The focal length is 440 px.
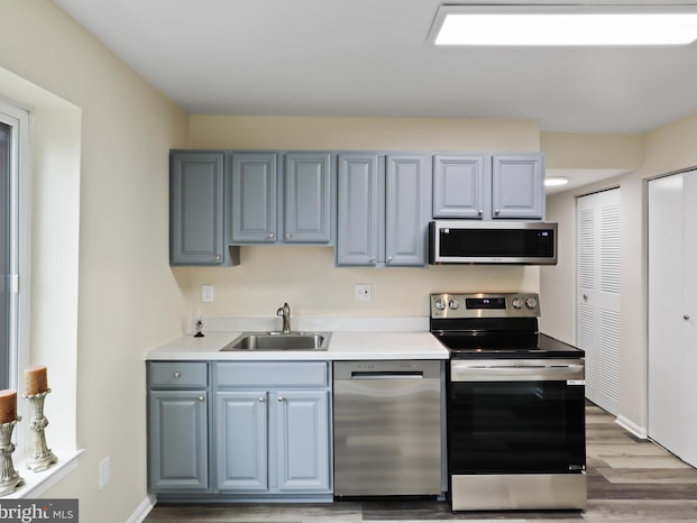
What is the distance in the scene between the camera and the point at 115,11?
1.75 metres

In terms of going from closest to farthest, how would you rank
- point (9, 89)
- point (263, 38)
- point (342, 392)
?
1. point (9, 89)
2. point (263, 38)
3. point (342, 392)

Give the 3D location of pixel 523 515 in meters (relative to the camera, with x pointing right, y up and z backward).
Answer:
(0.98, -1.43, -2.47)

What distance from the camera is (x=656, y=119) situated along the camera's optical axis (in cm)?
311

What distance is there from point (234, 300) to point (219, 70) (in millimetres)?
1545

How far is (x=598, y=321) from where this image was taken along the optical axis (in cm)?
413

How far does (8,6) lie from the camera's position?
4.82 ft

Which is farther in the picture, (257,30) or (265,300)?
(265,300)

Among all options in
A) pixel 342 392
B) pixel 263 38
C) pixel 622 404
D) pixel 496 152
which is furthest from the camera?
pixel 622 404

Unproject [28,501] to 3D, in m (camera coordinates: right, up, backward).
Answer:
(-1.10, -0.83, -1.52)

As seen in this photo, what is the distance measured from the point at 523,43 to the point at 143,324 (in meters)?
2.38

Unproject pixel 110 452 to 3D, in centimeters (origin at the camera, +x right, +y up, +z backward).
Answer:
(-115, -92, -212)

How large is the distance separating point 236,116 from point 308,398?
200cm

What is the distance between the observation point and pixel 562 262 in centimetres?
470

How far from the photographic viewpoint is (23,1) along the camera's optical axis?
5.02 feet

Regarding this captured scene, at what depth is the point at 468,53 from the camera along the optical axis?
2076mm

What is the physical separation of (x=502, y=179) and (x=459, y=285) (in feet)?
2.65

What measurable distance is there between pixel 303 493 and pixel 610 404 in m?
2.99

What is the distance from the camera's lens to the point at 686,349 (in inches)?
119

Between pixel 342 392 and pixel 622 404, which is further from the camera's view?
pixel 622 404

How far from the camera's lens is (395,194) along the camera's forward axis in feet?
9.35

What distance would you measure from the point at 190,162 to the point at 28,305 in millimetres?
1337

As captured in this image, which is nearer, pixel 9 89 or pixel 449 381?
pixel 9 89
